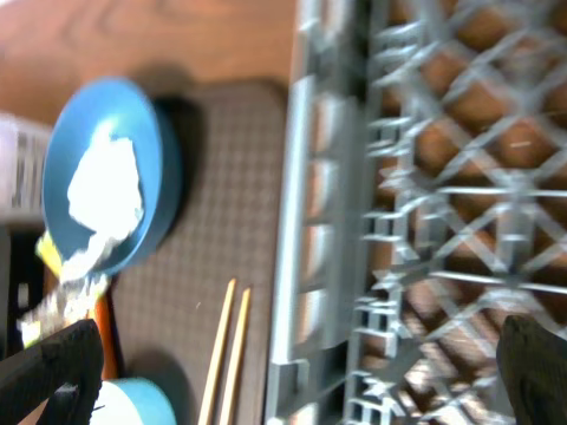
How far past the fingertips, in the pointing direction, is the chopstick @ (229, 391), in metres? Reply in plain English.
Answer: For the fingertips to be even with the chopstick @ (229, 391), the arm must advance 0.169 metres.
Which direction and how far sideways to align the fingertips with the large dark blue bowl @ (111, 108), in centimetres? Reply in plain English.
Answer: The left/right displacement of the large dark blue bowl @ (111, 108) relative to the tool tip is 21.5 centimetres left.
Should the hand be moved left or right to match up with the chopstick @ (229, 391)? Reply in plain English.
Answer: The lateral correction needed for the chopstick @ (229, 391) is to the left.
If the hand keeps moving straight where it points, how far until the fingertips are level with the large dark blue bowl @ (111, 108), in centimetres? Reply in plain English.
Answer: The fingertips would draw level with the large dark blue bowl @ (111, 108) after a forward move of 35.6 centimetres.
